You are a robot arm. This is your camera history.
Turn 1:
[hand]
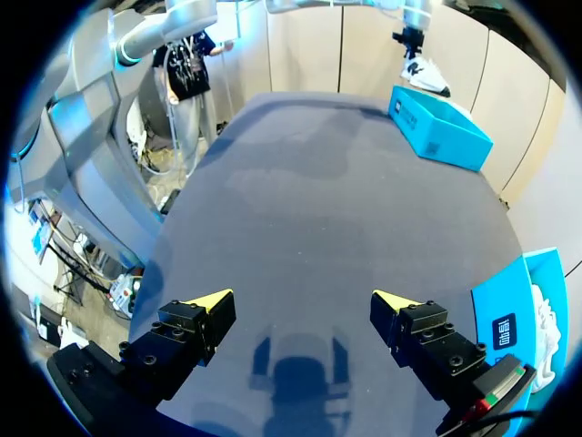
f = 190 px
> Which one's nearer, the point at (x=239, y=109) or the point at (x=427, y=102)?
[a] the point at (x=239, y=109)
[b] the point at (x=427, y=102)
[b] the point at (x=427, y=102)
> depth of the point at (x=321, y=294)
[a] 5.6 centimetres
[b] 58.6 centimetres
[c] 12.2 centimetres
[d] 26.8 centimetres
[d] 26.8 centimetres
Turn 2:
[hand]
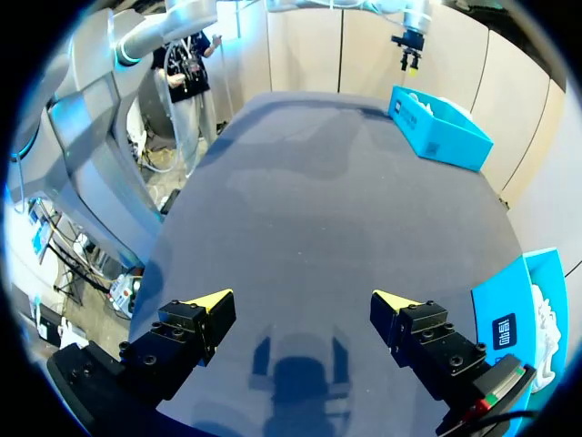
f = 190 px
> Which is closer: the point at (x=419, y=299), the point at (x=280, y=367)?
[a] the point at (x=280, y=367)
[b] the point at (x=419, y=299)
[a] the point at (x=280, y=367)
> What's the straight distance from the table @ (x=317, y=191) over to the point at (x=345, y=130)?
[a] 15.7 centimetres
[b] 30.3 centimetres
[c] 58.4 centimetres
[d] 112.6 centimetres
[b] 30.3 centimetres
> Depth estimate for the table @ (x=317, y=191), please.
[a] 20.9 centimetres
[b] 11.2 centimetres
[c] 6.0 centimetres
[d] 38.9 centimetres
[d] 38.9 centimetres
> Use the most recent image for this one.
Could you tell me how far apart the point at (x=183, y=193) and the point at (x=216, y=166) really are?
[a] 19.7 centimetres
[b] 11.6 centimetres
[b] 11.6 centimetres
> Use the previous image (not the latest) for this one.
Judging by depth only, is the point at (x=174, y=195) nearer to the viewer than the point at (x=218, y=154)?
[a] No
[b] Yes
[a] No
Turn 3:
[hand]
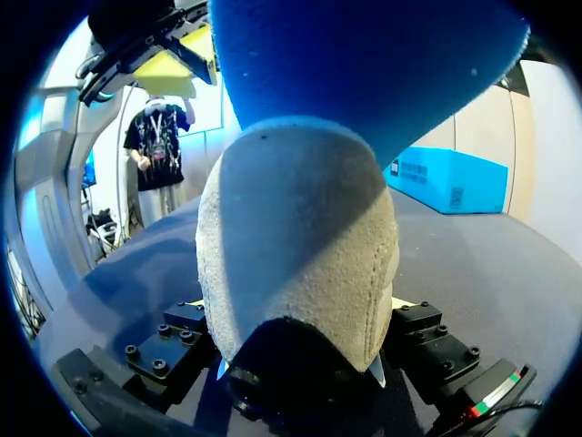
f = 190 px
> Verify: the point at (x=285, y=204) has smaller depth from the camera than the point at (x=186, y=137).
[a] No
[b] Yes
[b] Yes
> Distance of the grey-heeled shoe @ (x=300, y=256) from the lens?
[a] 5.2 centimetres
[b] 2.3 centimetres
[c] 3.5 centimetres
[a] 5.2 centimetres
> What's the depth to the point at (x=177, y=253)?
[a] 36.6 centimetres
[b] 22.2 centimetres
[b] 22.2 centimetres
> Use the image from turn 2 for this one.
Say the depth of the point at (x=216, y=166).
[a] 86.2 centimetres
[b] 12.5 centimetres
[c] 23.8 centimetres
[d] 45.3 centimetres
[d] 45.3 centimetres
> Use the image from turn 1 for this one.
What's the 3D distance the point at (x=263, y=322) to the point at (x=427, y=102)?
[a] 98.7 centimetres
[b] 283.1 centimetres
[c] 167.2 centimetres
[a] 98.7 centimetres
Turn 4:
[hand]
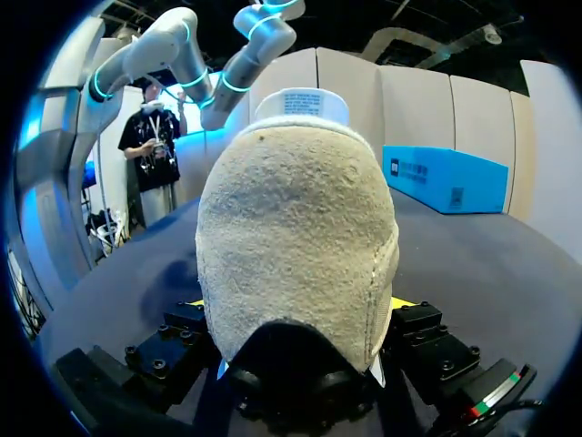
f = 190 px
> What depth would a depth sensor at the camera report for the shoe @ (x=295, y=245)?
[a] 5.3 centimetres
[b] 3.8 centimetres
[a] 5.3 centimetres
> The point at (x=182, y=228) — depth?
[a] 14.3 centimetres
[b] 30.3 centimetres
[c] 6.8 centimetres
[b] 30.3 centimetres
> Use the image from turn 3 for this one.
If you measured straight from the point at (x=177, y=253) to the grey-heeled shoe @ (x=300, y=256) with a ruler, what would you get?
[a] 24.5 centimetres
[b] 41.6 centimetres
[a] 24.5 centimetres
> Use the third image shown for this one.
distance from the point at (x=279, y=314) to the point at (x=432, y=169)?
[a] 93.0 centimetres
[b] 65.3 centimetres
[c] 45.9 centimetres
[c] 45.9 centimetres
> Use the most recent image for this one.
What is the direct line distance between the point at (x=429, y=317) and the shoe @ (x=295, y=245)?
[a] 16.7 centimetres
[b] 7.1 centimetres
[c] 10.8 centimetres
[b] 7.1 centimetres
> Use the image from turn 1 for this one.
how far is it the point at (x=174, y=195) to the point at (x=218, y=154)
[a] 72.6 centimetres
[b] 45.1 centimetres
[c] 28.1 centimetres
[a] 72.6 centimetres
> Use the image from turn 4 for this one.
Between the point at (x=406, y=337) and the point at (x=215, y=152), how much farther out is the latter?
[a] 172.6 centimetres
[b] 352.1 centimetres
[a] 172.6 centimetres
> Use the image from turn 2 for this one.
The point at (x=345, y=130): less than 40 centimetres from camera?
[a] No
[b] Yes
[a] No
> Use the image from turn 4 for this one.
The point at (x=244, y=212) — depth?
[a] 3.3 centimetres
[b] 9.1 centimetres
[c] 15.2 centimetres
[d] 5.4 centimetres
[d] 5.4 centimetres
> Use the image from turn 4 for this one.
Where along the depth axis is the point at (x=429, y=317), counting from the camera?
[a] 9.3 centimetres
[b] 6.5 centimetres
[b] 6.5 centimetres
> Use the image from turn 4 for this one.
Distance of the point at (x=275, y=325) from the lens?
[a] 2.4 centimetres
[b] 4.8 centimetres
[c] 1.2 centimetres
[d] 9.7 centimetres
[b] 4.8 centimetres
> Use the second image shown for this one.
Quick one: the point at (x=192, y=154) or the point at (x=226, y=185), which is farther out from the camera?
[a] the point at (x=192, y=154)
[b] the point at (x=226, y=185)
[a] the point at (x=192, y=154)
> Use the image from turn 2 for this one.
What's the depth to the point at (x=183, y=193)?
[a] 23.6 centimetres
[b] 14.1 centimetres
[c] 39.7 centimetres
[c] 39.7 centimetres
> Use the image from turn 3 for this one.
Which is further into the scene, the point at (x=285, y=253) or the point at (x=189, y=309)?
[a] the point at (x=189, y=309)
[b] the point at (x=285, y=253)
[a] the point at (x=189, y=309)
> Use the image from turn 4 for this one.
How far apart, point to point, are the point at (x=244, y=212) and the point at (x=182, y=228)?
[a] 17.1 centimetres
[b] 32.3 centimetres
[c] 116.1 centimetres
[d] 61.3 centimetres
[b] 32.3 centimetres
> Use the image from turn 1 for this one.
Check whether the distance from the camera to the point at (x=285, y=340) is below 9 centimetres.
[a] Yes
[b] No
[b] No
